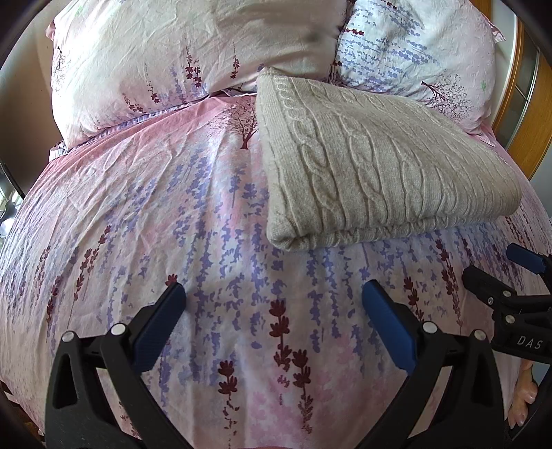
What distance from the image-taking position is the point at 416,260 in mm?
122

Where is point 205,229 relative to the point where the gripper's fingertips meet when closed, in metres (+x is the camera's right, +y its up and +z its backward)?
(-0.047, 0.032, -0.007)

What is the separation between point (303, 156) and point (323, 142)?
14 mm

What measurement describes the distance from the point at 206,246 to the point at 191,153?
4.34 inches

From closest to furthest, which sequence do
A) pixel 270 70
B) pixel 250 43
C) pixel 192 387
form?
1. pixel 192 387
2. pixel 250 43
3. pixel 270 70

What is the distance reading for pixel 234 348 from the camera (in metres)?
0.094

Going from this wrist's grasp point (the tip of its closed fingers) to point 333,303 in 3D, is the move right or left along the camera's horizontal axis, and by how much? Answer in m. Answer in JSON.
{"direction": "right", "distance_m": 0.032}

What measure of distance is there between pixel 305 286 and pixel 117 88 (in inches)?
12.74

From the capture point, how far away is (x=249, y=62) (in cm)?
21.2

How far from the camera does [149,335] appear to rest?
0.066 m

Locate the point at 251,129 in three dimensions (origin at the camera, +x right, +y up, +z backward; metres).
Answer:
(-0.025, 0.103, -0.210)

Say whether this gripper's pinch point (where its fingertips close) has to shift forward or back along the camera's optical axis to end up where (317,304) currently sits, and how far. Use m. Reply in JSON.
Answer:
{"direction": "back", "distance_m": 0.024}

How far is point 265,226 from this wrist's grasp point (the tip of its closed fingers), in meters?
0.035

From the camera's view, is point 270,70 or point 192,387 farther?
point 270,70

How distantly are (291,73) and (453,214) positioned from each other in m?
0.259

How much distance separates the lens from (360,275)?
0.385 feet

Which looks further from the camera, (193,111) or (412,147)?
(193,111)

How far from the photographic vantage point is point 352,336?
0.312 feet

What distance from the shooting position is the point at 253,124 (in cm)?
21.6

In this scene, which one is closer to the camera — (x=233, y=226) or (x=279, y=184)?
(x=279, y=184)

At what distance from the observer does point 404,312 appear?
7.4 cm

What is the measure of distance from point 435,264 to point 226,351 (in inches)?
5.82

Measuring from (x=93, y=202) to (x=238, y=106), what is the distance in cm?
20.9

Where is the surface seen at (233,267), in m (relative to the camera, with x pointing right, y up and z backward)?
(-0.024, -0.024, -0.120)

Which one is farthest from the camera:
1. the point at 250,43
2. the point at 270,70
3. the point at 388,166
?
the point at 270,70

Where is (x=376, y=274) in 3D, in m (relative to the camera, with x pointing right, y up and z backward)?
(0.063, -0.030, -0.117)

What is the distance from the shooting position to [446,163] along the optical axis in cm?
10.8
